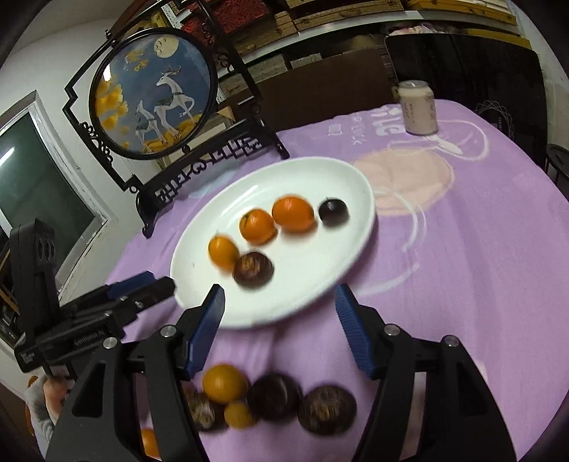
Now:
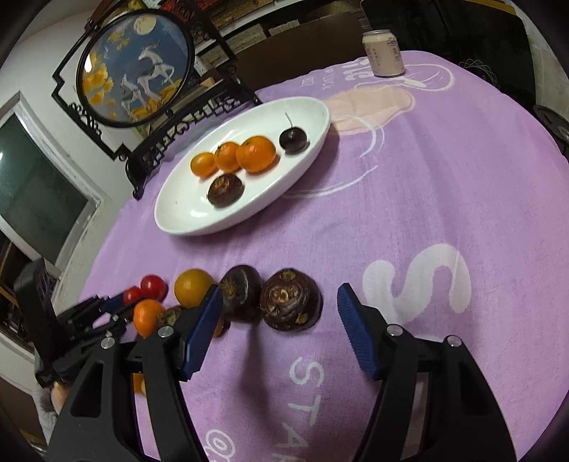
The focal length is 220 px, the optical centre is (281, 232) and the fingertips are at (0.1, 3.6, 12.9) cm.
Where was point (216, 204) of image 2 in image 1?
[242, 285]
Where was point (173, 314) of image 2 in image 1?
[199, 403]
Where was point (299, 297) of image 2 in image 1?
[340, 414]
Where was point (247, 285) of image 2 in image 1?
[286, 395]
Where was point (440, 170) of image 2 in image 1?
[480, 275]
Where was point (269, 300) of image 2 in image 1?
[309, 414]
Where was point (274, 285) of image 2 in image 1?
[315, 401]
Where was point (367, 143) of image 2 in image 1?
[408, 231]
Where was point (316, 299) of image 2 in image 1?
[354, 413]
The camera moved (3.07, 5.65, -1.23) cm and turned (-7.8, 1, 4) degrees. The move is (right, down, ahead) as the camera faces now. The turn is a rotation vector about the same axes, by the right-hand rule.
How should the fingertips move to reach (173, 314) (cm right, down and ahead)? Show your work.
Same point in image 1: (199, 403)
Lens distortion: too large to triangulate
Estimated depth ≈ 15.5 cm
Right of the camera ≈ -8.9 cm
Down from the camera ≈ 6.7 cm
From the fingertips = (right, down, depth) − fingertips = (-8.9, 6.7, 15.5) − (0.1, 3.6, 12.9) = (-9.0, 3.1, 2.6) cm
Is that point where the fingertips would close? no
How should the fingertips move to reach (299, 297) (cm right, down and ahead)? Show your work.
Same point in image 1: (340, 414)
Lens distortion: too large to triangulate
Estimated depth ≈ 12.3 cm
Right of the camera ≈ 1.0 cm
Down from the camera ≈ 3.8 cm
From the fingertips = (right, down, depth) − fingertips = (1.0, 3.8, 12.3) − (0.1, 3.6, 12.9) = (0.9, 0.2, -0.6) cm
Is that point where the fingertips would close? yes
